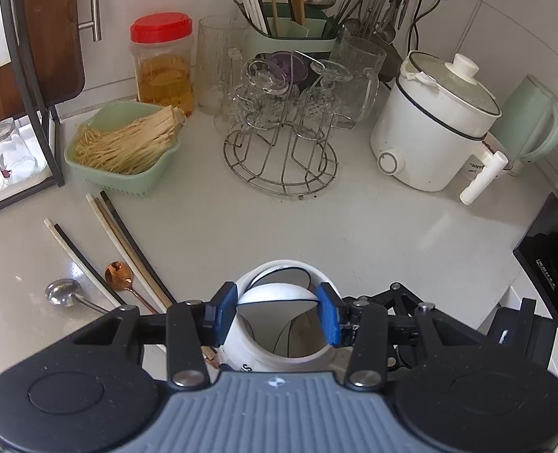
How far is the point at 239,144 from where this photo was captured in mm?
437

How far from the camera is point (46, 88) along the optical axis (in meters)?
0.29

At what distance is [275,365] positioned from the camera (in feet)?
0.51

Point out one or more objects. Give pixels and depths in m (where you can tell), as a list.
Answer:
- white counter (319, 228): 0.377 m
- glass rack (281, 160)
- white spatula (276, 292): 0.154 m
- copper spoon (120, 274): 0.279 m
- steel spoon (63, 291): 0.255 m

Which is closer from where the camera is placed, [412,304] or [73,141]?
[412,304]

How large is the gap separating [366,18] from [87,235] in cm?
61.4

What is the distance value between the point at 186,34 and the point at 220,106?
0.470 ft

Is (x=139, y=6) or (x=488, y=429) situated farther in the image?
(x=139, y=6)

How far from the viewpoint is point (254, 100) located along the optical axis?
1.168 ft

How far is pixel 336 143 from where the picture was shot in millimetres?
487

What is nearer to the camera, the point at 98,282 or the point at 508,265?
the point at 98,282

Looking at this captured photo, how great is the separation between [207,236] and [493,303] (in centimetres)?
42.1

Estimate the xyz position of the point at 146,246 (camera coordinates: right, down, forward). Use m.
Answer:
(-0.149, 0.023, 0.315)

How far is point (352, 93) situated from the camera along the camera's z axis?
41.3 centimetres

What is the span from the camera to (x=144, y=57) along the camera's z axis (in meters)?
0.34

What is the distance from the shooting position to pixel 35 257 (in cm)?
27.1

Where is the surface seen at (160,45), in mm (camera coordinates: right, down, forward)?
(-162, -246, 333)

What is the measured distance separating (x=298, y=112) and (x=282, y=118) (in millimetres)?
37
